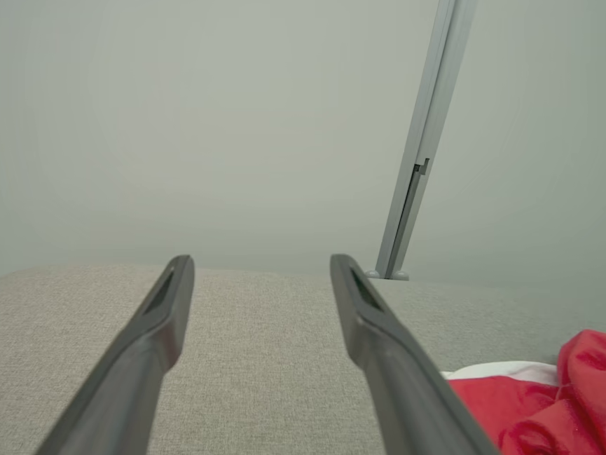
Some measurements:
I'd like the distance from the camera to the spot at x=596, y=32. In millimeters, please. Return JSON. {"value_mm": 697}
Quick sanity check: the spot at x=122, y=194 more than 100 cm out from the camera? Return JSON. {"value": false}
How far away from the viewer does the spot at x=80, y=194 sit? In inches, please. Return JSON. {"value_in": 25.6}
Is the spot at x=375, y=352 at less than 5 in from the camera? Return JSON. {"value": true}
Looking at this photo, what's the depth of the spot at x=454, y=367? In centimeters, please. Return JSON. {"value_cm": 32.7}
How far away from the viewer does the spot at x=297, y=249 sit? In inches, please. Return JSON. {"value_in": 30.3}
